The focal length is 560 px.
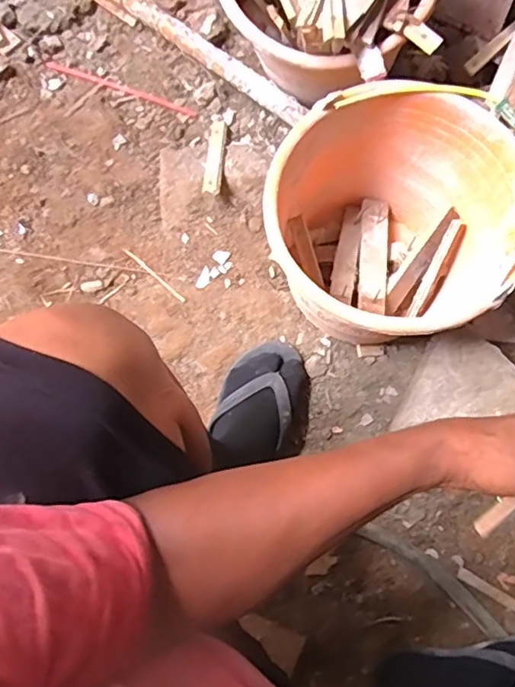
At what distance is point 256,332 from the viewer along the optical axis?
0.811m

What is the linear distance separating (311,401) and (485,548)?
0.330 metres

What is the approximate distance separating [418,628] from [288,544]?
1.774ft

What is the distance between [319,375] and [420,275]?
0.199 meters

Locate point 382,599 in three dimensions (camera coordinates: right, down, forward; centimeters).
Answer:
(17.9, 36.4, 78.1)

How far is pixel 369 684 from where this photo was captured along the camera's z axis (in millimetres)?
763

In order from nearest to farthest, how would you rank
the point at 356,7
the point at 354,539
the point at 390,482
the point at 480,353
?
the point at 390,482 < the point at 356,7 < the point at 480,353 < the point at 354,539

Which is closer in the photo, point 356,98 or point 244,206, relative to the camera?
point 356,98

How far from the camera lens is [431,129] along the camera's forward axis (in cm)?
68.4

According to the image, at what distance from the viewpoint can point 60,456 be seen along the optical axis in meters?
0.332

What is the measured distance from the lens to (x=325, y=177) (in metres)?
0.720

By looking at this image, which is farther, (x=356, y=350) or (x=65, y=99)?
(x=65, y=99)

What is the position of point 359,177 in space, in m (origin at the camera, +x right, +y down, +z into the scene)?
(0.144, -0.231, 0.771)

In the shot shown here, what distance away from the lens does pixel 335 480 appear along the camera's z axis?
36.9 cm

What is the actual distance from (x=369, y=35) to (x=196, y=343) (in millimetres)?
457

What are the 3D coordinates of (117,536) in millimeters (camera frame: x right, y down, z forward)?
(-79, 110, 325)

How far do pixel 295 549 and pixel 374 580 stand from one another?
48.9 cm

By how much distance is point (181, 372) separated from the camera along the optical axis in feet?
2.713

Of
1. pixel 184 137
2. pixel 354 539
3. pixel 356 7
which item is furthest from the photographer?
pixel 184 137

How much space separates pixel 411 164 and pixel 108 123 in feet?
1.572

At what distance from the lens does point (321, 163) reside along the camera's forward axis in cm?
67.4

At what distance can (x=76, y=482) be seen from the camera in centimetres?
33.9

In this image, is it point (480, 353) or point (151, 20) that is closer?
point (480, 353)
